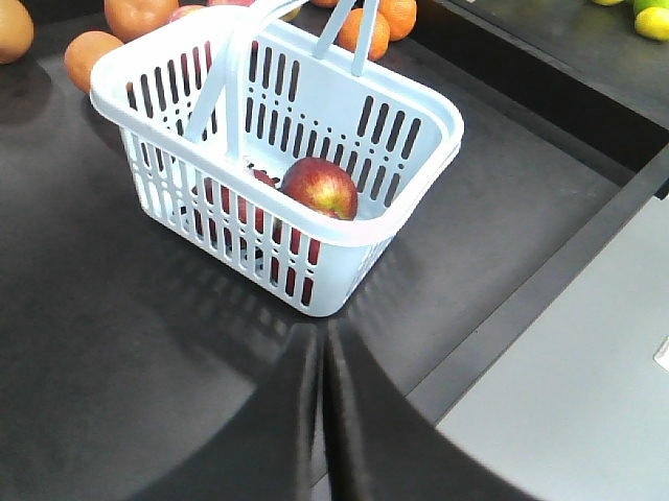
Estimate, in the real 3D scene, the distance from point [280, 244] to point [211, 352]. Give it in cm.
~10.6 cm

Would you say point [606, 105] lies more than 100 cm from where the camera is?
Nope

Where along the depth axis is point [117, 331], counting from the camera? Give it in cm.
~40.8 cm

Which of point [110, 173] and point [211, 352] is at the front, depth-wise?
Point [211, 352]

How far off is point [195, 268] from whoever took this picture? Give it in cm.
~45.7 cm

